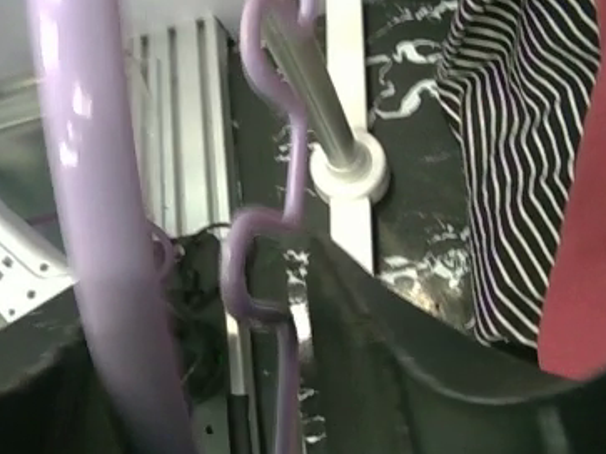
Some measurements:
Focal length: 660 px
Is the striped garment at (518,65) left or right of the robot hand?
right
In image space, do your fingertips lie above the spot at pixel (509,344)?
yes
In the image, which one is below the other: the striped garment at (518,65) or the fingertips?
the fingertips
